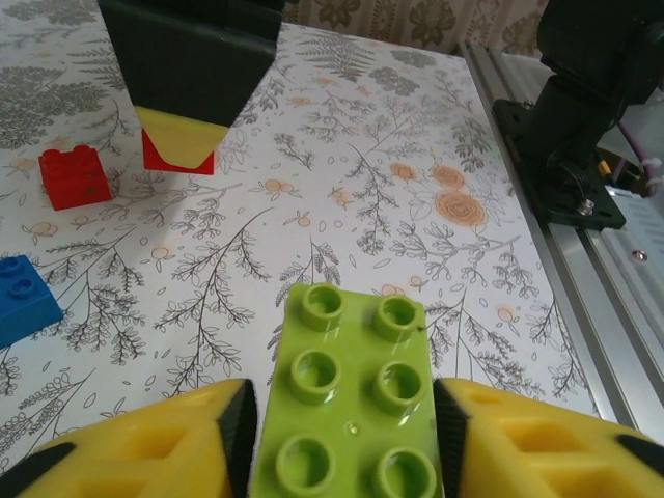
* **gripper advance needed to reach the blue brick located at <28, 306>:** 8 cm
* **required lateral move for the blue brick located at <28, 306>:** left
* **the green brick located at <349, 431> z-depth:** 7 cm
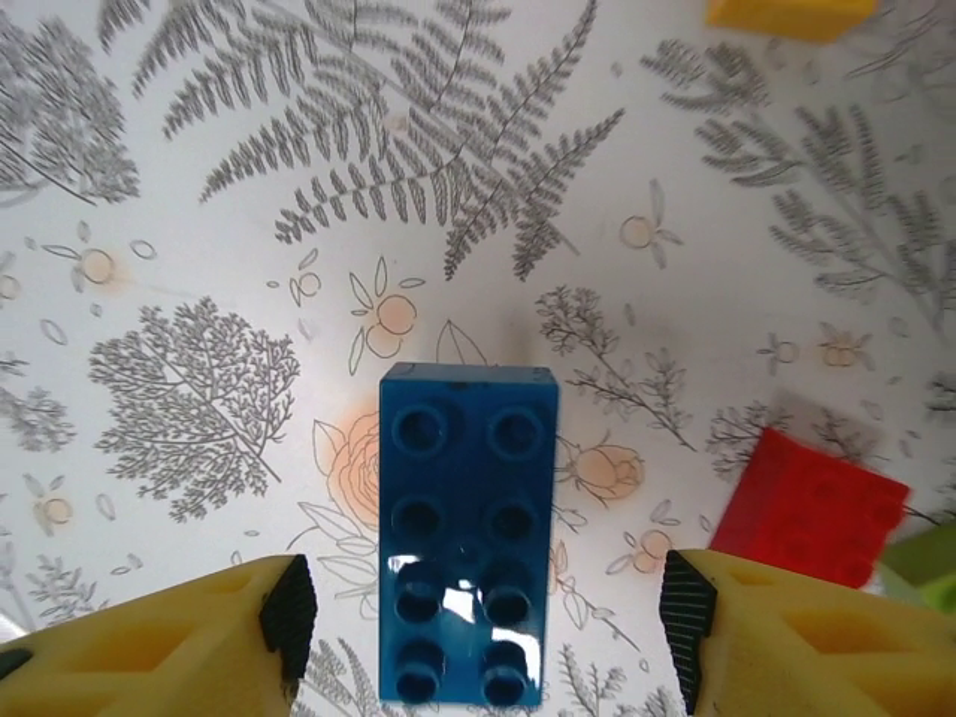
* **gripper advance needed to reach the orange-yellow brick located at <801, 23>:** 9 cm
* **required lateral move for the orange-yellow brick located at <801, 23>:** right
* **the blue brick located at <466, 456> z-depth:** 10 cm
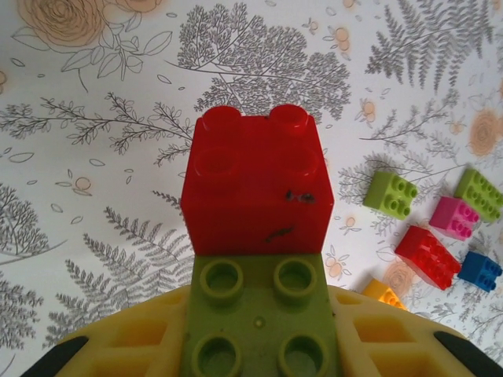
* **gripper advance needed to reach the orange-yellow brick located at <376, 290>:** 13 cm
* **required lateral move for the blue brick located at <481, 271>:** right
* **the blue brick located at <481, 271> z-depth:** 31 cm
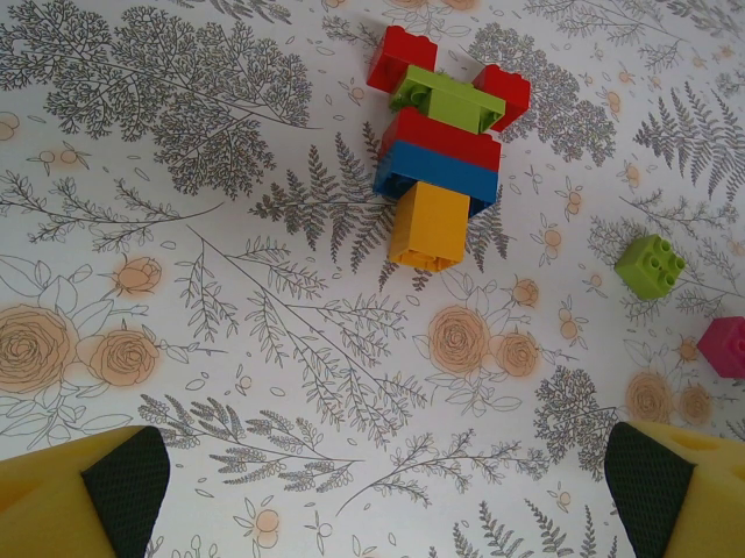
* **gripper advance needed to reach the green brick located at <650, 267>:** 20 cm
* **required lateral move for the magenta brick located at <723, 342>:** right
* **the magenta brick located at <723, 342> z-depth:** 31 cm
